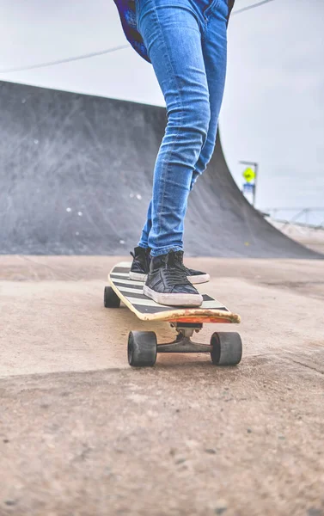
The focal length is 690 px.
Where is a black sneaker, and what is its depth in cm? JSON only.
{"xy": [144, 267], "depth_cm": 206.5}
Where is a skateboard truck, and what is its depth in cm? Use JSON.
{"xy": [185, 340], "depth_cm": 156.9}
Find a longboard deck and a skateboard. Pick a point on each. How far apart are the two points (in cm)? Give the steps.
Longboard deck: at (163, 311), depth ≈ 151.7 cm
Skateboard: at (174, 318), depth ≈ 151.4 cm
Difference in the image plane ≈ 2.9 cm
Depth difference = 151.7 - 151.4 = 0.3 cm
Total distance = sqrt(difference in the image plane^2 + depth difference^2) = sqrt(2.9^2 + 0.3^2) = 2.9 cm
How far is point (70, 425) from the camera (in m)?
1.22
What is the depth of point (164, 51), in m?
1.74
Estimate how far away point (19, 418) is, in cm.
123.9
